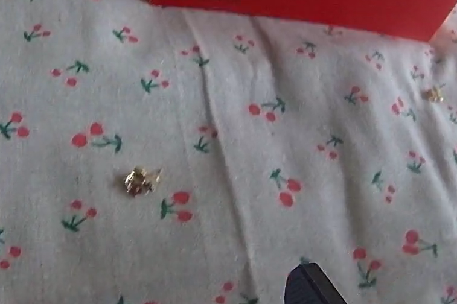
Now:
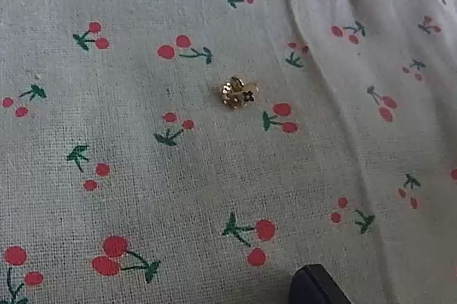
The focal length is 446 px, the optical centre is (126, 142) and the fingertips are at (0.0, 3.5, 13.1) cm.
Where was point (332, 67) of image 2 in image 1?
[239, 152]
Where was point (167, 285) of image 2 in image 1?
out of view
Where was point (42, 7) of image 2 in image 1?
out of view
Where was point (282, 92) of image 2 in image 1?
[183, 180]
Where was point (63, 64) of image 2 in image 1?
out of view
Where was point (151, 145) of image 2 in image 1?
[58, 231]
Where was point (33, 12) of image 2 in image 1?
out of view
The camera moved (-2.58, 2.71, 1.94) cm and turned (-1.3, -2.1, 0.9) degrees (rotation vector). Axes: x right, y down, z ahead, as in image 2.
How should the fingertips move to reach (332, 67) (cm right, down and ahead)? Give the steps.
Match in image 1: (239, 152)
Lens distortion: too large to triangulate
Depth by eye: about 15.3 cm
Right of the camera: about 7.7 cm
Down from the camera: about -2.8 cm
Offset = (right, down, depth) - fingertips = (7.7, -2.8, 15.3) - (0.0, 3.5, 13.1) = (7.7, -6.3, 2.2) cm
Between the fingers? no
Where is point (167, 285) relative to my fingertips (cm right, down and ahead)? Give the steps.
Match in image 1: out of view, so can't triangulate
Depth by eye: about 11.2 cm
Right of the camera: about 1.1 cm
Down from the camera: about 3.8 cm
Offset = (right, down, depth) - fingertips = (1.1, 3.8, 11.2) - (0.0, 3.5, 13.1) = (1.1, 0.3, -1.9) cm
Between the fingers? yes
